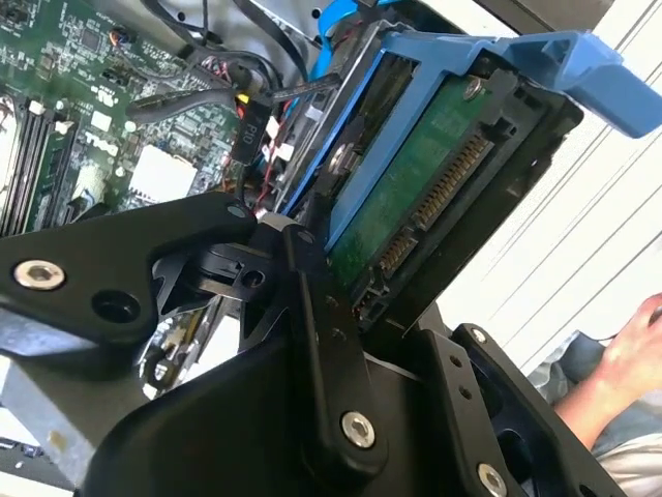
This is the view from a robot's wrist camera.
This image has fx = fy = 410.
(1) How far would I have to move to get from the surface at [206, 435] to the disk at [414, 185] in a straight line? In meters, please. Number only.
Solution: 0.071
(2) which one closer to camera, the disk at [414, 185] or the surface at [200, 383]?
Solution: surface at [200, 383]
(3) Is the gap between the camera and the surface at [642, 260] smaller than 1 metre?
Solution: yes
